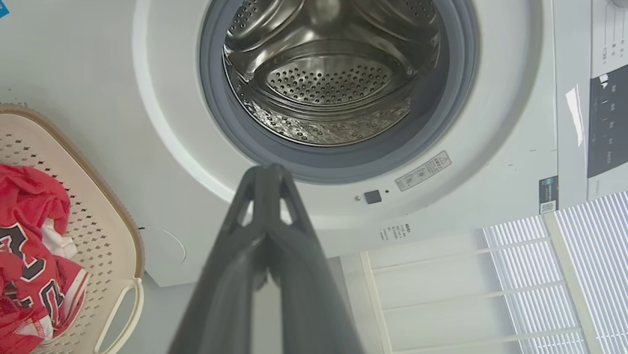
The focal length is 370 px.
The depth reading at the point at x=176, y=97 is 48.3cm.
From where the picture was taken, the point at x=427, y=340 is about 189.0cm away.
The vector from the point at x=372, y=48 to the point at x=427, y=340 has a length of 159.7cm.
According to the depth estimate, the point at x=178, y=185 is 55.4cm from the camera.
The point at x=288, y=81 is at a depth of 83.9cm.
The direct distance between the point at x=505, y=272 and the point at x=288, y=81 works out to 160.6cm.
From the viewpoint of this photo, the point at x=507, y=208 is 55.9cm away.
